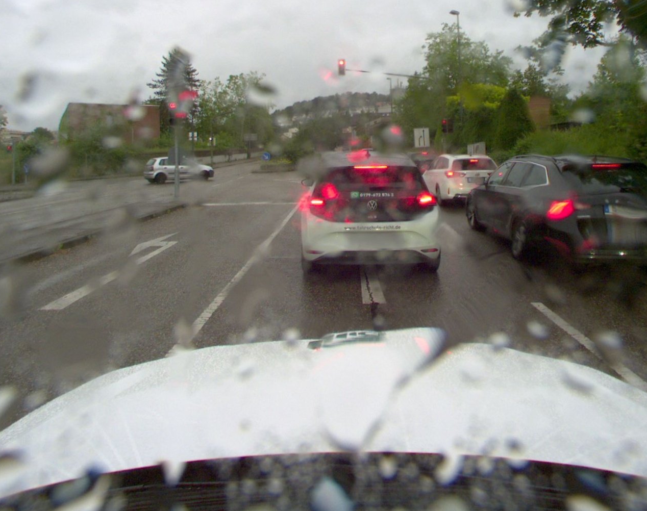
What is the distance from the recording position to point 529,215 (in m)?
5.78

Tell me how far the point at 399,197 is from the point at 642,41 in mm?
10150

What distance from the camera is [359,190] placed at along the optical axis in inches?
230

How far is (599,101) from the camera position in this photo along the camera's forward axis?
21.4 meters

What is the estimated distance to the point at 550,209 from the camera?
5.65 m

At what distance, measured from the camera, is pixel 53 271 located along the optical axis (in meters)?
7.03

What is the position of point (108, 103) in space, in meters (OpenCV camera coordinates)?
(-33.08, -23.01, 74.28)

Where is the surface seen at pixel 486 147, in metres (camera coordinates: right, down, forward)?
(8.93, -5.82, 26.32)

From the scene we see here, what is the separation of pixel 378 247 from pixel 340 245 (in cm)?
45

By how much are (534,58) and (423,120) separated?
3152 centimetres

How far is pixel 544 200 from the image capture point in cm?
579

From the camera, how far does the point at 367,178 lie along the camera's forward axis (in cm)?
583

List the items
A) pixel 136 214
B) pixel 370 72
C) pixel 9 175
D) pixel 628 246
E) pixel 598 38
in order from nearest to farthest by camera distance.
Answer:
pixel 628 246 → pixel 136 214 → pixel 598 38 → pixel 370 72 → pixel 9 175

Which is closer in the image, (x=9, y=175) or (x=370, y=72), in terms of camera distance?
(x=370, y=72)

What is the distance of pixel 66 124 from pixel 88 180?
4505 cm

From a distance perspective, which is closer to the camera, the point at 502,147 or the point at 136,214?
the point at 136,214

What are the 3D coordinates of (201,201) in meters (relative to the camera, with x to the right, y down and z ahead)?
(-3.89, -1.73, 15.95)

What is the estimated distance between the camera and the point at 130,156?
140 feet

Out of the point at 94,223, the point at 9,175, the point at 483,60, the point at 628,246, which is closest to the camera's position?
the point at 628,246

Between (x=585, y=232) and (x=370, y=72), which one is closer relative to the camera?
(x=585, y=232)

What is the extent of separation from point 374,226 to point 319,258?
2.50 ft

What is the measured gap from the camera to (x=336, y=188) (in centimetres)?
582

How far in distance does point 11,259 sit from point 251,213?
20.3 feet
